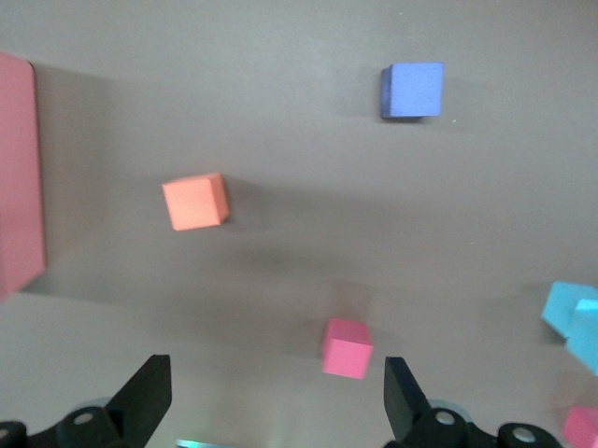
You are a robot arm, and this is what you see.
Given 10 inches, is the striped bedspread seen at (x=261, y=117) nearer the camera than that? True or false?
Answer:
Not in view.
At which pixel can you see a red cube, and how far away, in inches?
Answer:
(x=348, y=348), 20.4 inches
